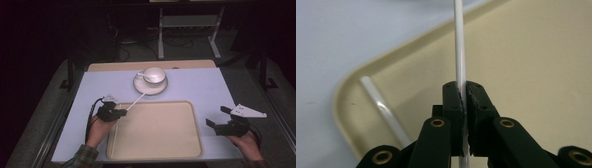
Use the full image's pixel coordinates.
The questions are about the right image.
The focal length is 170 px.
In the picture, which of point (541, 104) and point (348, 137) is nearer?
point (348, 137)

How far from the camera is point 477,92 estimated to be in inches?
3.47

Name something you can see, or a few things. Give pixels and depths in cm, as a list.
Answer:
- thin white stick (460, 50): 11.3 cm

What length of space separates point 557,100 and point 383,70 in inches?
6.76

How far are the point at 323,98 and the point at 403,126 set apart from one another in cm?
6.8

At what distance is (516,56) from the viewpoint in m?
0.186

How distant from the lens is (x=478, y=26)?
0.647 feet

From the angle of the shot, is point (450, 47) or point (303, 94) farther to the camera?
point (450, 47)

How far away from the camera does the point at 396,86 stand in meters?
0.148

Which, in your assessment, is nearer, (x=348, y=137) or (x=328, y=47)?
(x=348, y=137)

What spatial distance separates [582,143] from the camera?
0.153 m

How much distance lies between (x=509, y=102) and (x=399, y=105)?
9.9 cm

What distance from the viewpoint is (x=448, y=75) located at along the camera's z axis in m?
0.161

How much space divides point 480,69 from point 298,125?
0.157m

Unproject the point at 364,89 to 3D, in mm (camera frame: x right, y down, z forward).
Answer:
(-66, 5, 141)

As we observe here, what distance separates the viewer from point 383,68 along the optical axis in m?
0.151

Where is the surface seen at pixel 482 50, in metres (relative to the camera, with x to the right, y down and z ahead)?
(0.041, -0.035, 0.182)

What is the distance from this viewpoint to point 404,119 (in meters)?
0.137
